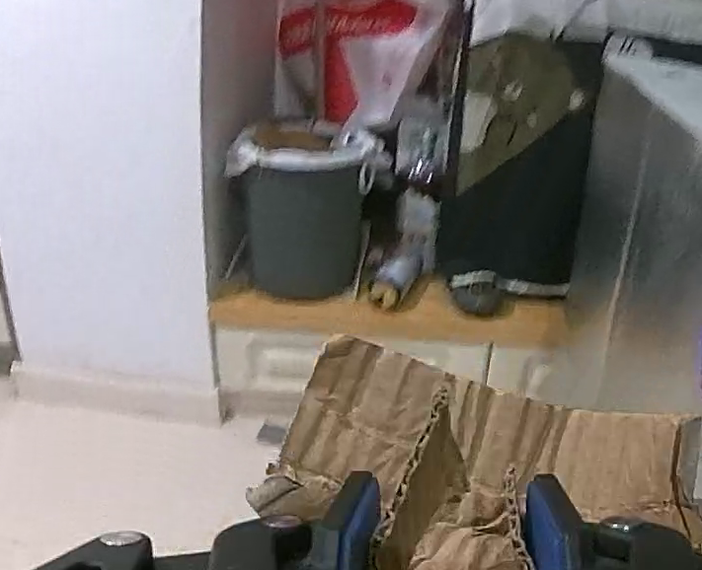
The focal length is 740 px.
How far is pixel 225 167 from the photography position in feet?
4.206

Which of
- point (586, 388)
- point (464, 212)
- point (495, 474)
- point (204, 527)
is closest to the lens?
point (495, 474)

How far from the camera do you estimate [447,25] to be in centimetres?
121.0

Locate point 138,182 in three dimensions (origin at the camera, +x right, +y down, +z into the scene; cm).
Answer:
(-36.6, -17.5, 122.0)

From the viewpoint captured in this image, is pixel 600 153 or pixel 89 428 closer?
pixel 600 153

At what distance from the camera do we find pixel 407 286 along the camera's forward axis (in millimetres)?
1320

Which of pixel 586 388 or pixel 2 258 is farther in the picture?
pixel 2 258

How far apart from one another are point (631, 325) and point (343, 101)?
808 millimetres

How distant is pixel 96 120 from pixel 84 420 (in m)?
0.599

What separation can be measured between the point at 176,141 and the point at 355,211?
0.347 meters

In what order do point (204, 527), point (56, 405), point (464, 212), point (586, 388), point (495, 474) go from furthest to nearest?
point (56, 405) > point (464, 212) > point (204, 527) > point (586, 388) > point (495, 474)

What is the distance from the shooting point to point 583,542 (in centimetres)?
10.3

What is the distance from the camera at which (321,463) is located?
0.658ft

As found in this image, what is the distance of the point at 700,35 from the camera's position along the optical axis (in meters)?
1.094

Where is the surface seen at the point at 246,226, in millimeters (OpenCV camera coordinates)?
(-191, -106, 1329)

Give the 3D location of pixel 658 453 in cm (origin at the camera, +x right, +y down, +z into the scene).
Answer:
(7.9, 4.4, 17.6)

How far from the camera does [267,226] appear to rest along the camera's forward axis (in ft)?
4.219

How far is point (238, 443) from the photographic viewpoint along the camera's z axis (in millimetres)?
1360

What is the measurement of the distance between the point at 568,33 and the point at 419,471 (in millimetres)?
1098

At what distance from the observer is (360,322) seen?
4.293ft

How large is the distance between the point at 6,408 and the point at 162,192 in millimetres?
615

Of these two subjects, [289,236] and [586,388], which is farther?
[289,236]
